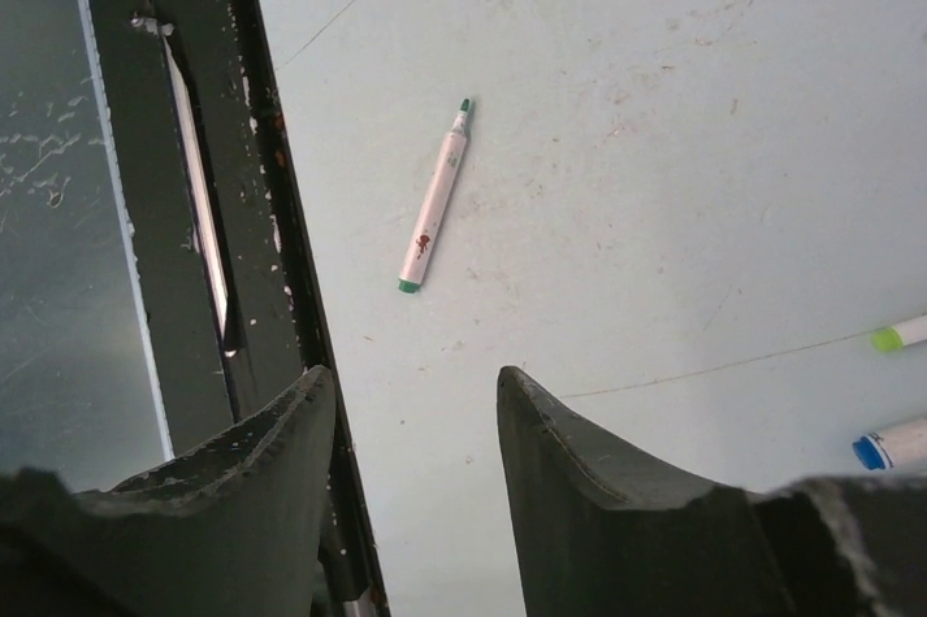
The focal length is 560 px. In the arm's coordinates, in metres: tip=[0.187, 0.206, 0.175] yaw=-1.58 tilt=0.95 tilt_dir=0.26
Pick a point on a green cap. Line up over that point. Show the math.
Green cap: pixel (884, 338)
Spot straight below the gripper: (528, 349)
Offset right in the image ≈ 0.158 m
Offset up in the image ≈ 0.006 m
Image right, in the arm's axes = (cos(yaw), sin(yaw)) = (cos(-1.58), sin(-1.58)) = (-0.009, -1.000)
Image up, in the arm's axes = (-sin(yaw), cos(yaw)) = (1.000, -0.009)
Move = offset right × image right + offset up × image up = 0.158 × (-0.009, -1.000) + 0.006 × (1.000, -0.009) = (0.005, -0.158) m
New position = tip + move = (0.187, 0.206) + (0.005, -0.158) = (0.192, 0.048) m
Length of the move = √(0.005² + (-0.158)²) = 0.158 m
Lined up to begin with (within 0.02 m)? 0.158 ≥ 0.02, so no
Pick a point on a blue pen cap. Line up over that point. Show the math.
Blue pen cap: pixel (865, 451)
Spot straight below the gripper: (528, 349)
Offset right in the image ≈ 0.150 m
Offset up in the image ≈ -0.044 m
Image right, in the arm's axes = (cos(yaw), sin(yaw)) = (cos(-1.58), sin(-1.58)) = (-0.009, -1.000)
Image up, in the arm's axes = (-sin(yaw), cos(yaw)) = (1.000, -0.009)
Move = offset right × image right + offset up × image up = 0.150 × (-0.009, -1.000) + (-0.044) × (1.000, -0.009) = (-0.045, -0.150) m
New position = tip + move = (0.187, 0.206) + (-0.045, -0.150) = (0.142, 0.056) m
Length of the move = √((-0.045)² + (-0.150)²) = 0.157 m
Lined up to begin with (within 0.02 m)? 0.157 ≥ 0.02, so no
